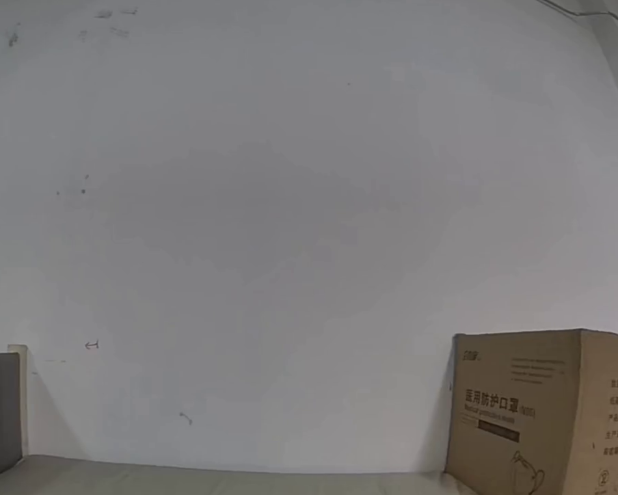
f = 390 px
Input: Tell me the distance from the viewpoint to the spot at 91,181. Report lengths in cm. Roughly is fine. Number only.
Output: 125
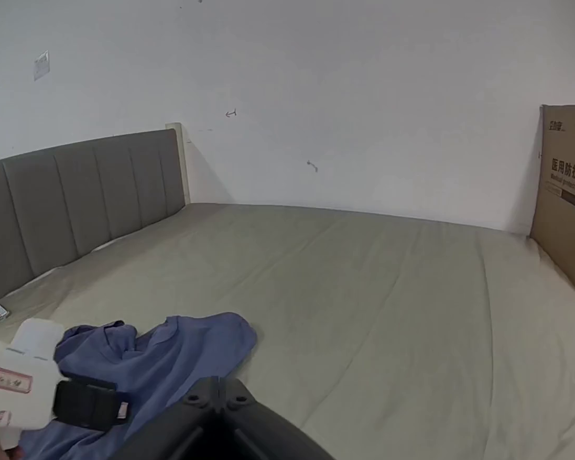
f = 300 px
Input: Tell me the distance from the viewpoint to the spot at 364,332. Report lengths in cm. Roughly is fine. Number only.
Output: 47
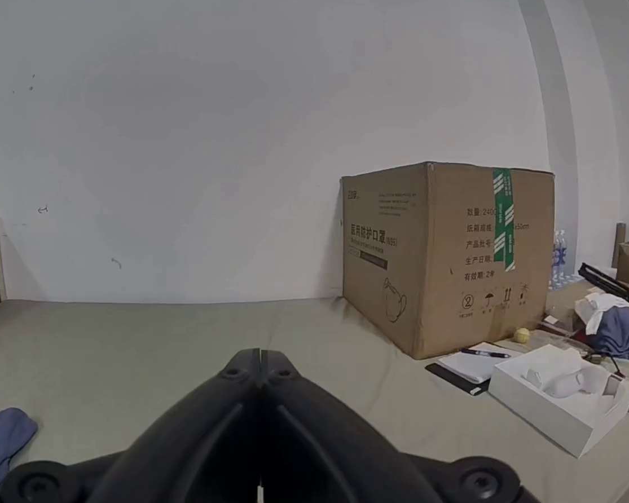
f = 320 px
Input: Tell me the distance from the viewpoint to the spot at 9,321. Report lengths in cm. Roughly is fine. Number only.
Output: 75
